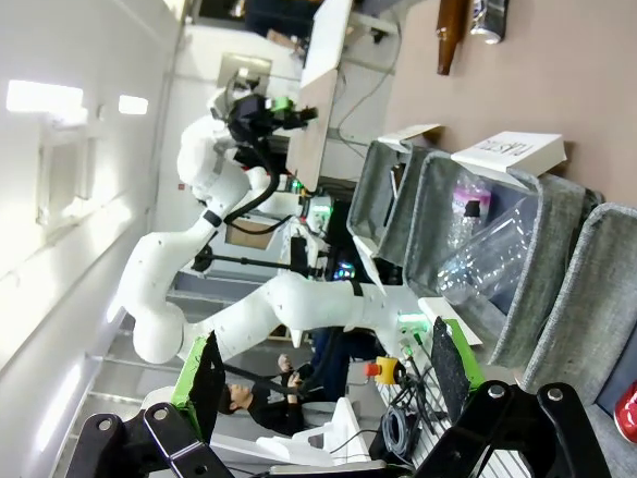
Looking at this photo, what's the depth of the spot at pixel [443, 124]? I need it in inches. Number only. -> 29.0
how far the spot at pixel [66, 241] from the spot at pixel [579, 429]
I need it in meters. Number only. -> 3.634
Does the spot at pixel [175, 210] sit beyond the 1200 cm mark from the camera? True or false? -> false
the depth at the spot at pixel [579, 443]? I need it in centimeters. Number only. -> 7.2
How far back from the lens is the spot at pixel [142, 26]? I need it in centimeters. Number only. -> 352.2
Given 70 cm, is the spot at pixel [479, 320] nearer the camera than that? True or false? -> true
